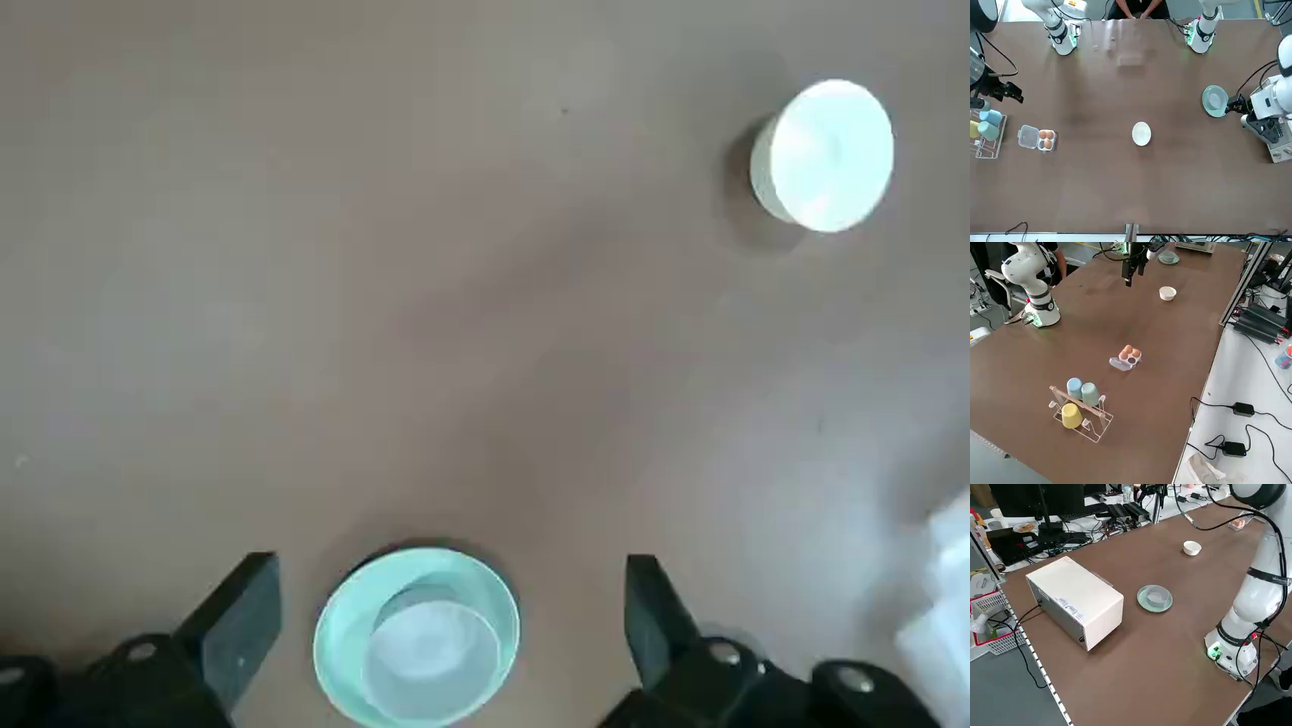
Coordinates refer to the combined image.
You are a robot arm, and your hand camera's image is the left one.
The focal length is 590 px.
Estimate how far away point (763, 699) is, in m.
0.089
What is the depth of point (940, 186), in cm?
57.0
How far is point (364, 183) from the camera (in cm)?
46.2
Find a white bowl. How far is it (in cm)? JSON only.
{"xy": [825, 153], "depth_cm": 53.5}
